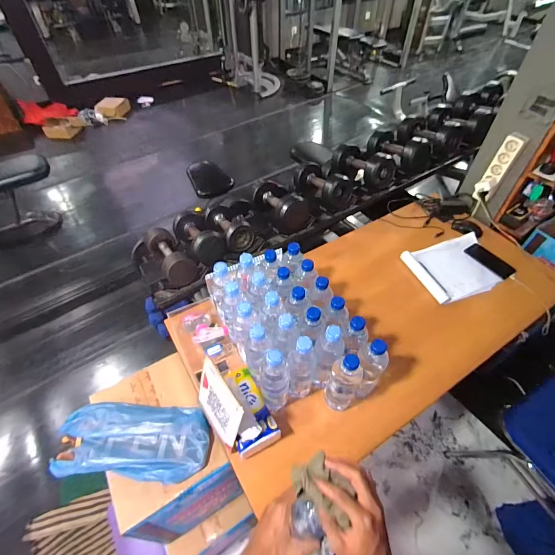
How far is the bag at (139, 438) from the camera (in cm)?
79.6
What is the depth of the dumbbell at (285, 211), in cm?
124.6
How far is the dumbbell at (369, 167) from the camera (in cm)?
137.0
